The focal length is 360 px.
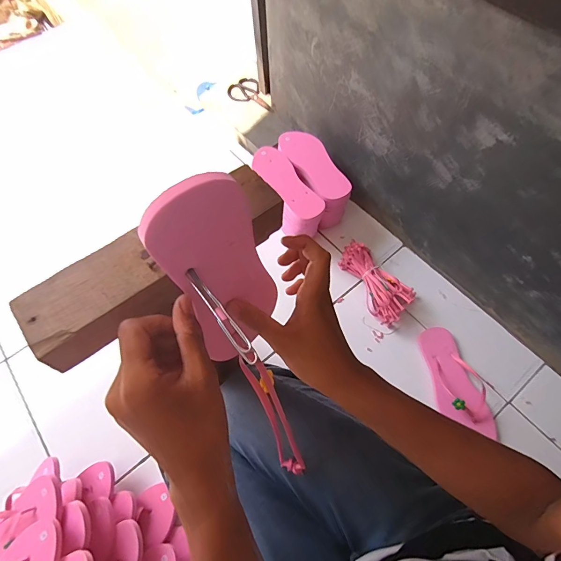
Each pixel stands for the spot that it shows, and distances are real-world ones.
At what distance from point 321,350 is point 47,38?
241.8 centimetres

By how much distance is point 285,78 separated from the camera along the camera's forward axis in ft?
2.99

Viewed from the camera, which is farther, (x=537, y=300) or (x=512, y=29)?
(x=537, y=300)

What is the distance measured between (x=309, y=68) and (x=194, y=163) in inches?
18.76

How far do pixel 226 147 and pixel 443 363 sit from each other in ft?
2.75

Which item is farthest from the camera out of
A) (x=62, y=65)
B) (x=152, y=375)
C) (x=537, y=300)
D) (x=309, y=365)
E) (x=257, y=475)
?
(x=62, y=65)

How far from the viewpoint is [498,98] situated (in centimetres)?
54.0

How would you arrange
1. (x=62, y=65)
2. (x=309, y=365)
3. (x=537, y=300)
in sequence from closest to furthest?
(x=309, y=365) < (x=537, y=300) < (x=62, y=65)

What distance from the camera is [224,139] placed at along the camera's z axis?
1.10m

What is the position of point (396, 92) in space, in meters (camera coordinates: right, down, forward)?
(0.219, -0.354, 0.676)

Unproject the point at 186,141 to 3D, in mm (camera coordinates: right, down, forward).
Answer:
(-303, -448, 1156)

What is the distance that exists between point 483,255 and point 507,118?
28.1cm

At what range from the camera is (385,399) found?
0.33 metres

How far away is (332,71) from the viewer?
2.530 ft

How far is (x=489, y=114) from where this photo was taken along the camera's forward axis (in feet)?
1.85

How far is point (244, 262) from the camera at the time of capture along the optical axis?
1.006ft

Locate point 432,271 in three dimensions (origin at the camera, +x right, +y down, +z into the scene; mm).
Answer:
(371, -21, 875)

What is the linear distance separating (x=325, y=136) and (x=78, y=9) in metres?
1.75

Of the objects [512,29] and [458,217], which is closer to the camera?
[512,29]

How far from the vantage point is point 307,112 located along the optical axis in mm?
921

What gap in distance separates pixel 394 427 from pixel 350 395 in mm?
54

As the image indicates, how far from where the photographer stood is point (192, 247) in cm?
25.3

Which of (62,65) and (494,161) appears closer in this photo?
(494,161)
